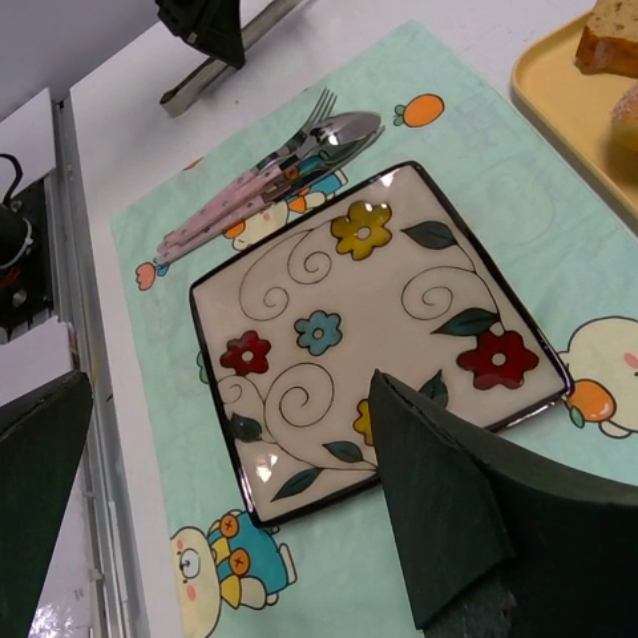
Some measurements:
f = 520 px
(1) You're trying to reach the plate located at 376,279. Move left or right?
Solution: right
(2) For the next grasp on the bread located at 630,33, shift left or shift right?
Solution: right
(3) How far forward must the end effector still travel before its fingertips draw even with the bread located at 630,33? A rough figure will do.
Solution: roughly 29 cm
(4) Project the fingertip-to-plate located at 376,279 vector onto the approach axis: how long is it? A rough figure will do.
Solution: roughly 18 cm
